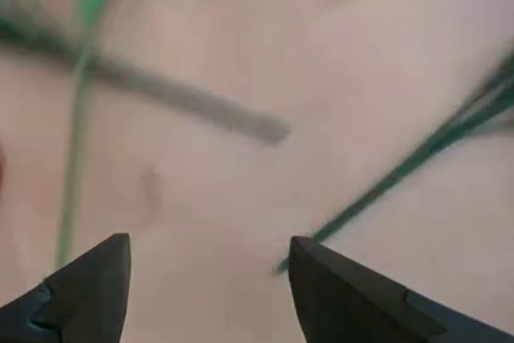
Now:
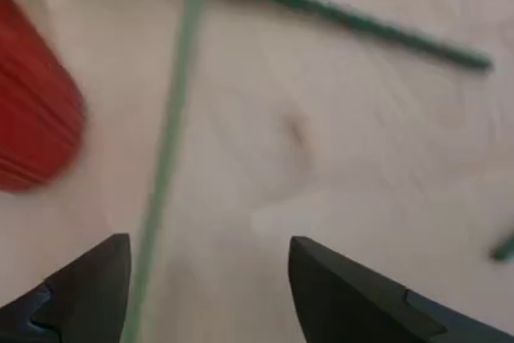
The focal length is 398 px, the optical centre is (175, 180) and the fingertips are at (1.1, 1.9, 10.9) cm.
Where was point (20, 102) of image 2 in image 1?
out of view
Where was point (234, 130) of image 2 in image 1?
[114, 182]
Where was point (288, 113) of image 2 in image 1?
[152, 170]
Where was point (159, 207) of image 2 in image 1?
[67, 239]
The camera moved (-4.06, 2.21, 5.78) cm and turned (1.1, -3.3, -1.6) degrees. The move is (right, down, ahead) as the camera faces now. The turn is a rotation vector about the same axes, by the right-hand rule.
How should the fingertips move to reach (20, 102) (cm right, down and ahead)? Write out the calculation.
In image 1: out of view, so can't triangulate
Depth by eye ≈ 10.2 cm
Right of the camera = (x − centre x) × depth ÷ focal length = (20 − 175) × 10.2 ÷ 398 = -4.0 cm
Down from the camera = (y − centre y) × depth ÷ focal length = (102 − 180) × 10.2 ÷ 398 = -2.0 cm
Offset = (right, down, depth) − fingertips = (-4.0, -2.0, 10.2) − (1.1, 1.9, 10.9) = (-5.1, -3.9, -0.7) cm
Between the fingers? no
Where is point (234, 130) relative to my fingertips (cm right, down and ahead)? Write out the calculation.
In image 1: (114, 182)
Lens distortion: small
With the camera's turn undone = (114, 182) rotated by (-1.1, 3.3, 1.6) degrees = (137, 188)
Shift in x = 137 − 234 = -97 px
Pixels from centre = 137 − 175 = -38 px
Depth = (focal length × move right − pixels from centre × move ahead) ÷ shift = (398 × (-4.06) − (-38) × 5.78) ÷ (-97) = (-1615.88 − (-219.64)) ÷ (-97) = -1396.24 ÷ (-97) = 14.4 cm
Right of the camera = (x − centre x) × depth ÷ focal length = (234 − 175) × 14.4 ÷ 398 = 2.1 cm
Down from the camera = (y − centre y) × depth ÷ focal length = (130 − 180) × 14.4 ÷ 398 = -1.8 cm
Offset = (right, down, depth) − fingertips = (2.1, -1.8, 14.4) − (1.1, 1.9, 10.9) = (1.0, -3.7, 3.5) cm
Between the fingers? no
